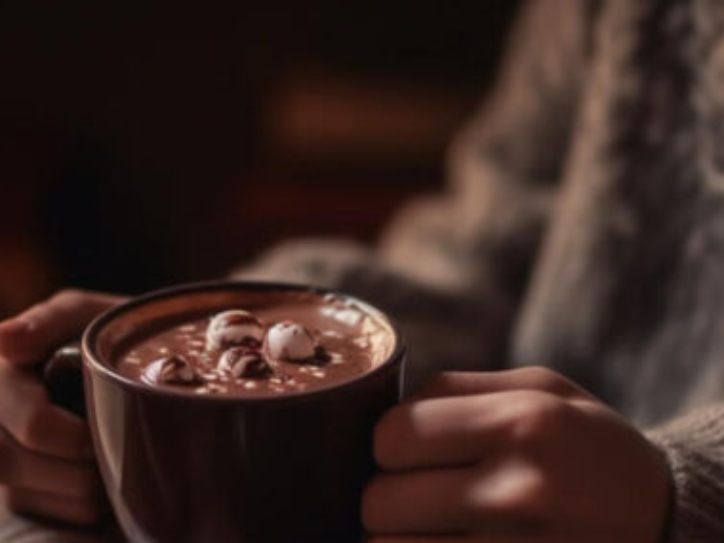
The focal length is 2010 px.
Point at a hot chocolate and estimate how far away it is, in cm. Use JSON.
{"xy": [256, 345], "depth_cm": 65.0}
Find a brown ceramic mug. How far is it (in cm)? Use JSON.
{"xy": [231, 467], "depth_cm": 61.3}
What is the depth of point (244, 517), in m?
0.625
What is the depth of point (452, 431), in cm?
62.5
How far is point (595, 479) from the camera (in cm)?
62.5
